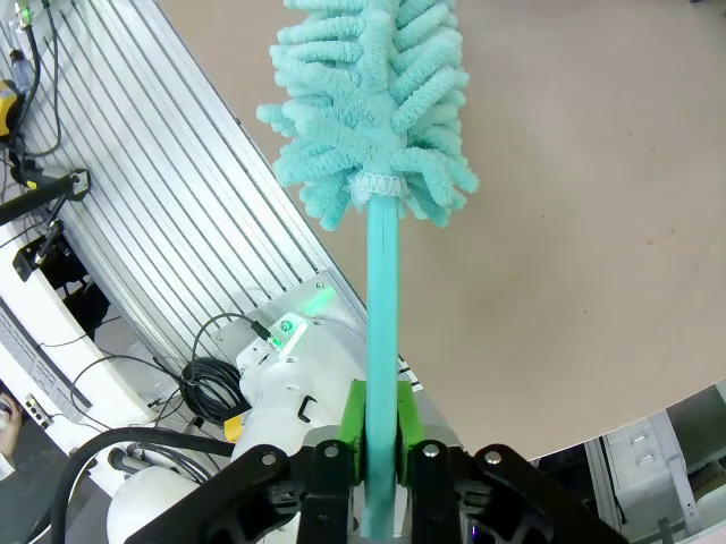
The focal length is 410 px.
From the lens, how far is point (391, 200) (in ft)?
0.379

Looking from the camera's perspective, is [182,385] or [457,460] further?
[182,385]

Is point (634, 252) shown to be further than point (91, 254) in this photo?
No

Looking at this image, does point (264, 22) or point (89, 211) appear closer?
point (264, 22)

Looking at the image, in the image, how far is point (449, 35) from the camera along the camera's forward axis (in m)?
0.111

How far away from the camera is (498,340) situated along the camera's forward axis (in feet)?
1.217

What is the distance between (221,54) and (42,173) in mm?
554

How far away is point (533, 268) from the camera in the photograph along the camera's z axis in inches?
12.79

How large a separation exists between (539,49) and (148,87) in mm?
491

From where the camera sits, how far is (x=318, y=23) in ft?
0.373

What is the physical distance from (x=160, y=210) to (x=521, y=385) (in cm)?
55.0

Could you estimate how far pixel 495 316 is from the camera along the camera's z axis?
1.177 feet

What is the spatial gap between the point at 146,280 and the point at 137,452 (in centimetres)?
44.4

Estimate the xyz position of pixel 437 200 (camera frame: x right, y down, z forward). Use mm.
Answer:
(23, -24, 114)

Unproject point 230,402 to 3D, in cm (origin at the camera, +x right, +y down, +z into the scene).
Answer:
(-23.2, 22.2, 73.5)

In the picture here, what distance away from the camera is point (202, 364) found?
28.31 inches

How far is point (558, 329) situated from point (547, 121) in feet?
0.604

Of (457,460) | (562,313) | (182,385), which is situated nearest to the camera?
(457,460)

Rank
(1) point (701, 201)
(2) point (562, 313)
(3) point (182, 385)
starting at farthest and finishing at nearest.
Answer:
(3) point (182, 385)
(2) point (562, 313)
(1) point (701, 201)

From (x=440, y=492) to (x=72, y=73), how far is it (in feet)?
2.369

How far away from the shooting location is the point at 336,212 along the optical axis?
0.417ft

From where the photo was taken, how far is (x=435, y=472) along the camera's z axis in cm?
9.3

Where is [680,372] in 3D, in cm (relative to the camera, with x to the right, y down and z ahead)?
(33.3, 8.9, 32.1)
